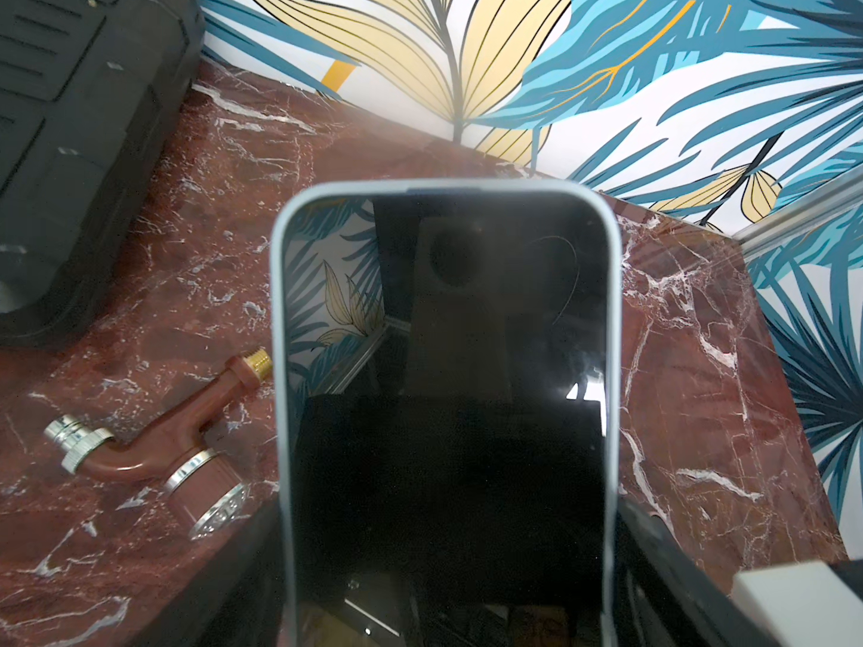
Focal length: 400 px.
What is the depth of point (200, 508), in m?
0.22
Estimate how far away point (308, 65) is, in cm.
40.1
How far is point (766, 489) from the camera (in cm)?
45.3
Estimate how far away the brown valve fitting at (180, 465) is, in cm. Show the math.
Physical size: about 7.0 cm
Opposite edges: (163, 414), (205, 534)
Apparent size = sqrt((205 - 163)^2 + (534 - 414)^2) = 127 px
Depth = focal length * physical size / apparent size = 400 * 7.0 / 127 = 22.0 cm
